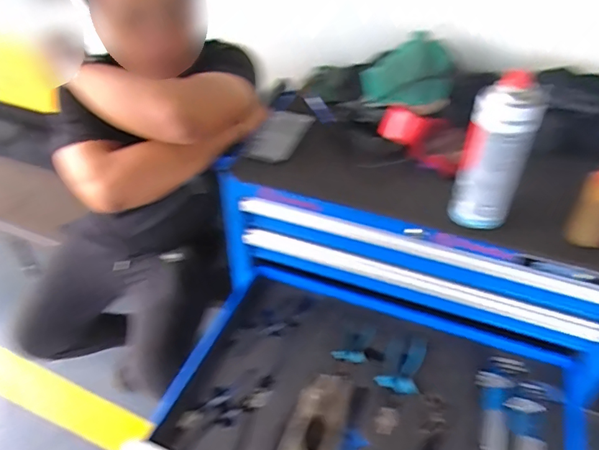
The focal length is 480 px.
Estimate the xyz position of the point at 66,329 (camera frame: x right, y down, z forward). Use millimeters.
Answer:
(-621, 277, 1274)

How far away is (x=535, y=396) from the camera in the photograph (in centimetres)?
76.5

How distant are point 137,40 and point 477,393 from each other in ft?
2.802

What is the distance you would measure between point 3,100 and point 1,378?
2.869 feet

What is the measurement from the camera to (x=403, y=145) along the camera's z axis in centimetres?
84.1

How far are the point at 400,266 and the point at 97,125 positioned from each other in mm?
576

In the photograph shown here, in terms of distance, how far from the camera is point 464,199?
27.85 inches

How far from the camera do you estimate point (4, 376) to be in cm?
149.5

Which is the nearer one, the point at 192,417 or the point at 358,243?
the point at 192,417

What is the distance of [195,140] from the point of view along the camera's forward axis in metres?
0.848

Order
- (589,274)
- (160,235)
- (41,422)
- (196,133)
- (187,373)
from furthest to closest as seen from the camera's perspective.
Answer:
1. (41,422)
2. (160,235)
3. (196,133)
4. (187,373)
5. (589,274)

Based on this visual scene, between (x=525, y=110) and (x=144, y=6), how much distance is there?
2.067 ft

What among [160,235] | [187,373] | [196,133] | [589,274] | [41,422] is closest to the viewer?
[589,274]

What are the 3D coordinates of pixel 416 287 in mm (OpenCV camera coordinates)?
(206, 110, 845)

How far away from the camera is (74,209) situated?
153.1cm

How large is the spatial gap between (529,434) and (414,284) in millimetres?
282

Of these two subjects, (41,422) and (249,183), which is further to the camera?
(41,422)

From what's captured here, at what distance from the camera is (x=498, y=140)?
0.633 meters

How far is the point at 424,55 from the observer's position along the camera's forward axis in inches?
36.00

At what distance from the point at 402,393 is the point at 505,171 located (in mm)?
375

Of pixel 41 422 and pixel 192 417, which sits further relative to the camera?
pixel 41 422

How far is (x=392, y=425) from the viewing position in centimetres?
72.1

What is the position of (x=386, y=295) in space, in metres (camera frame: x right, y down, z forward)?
(0.162, 0.131, 0.886)
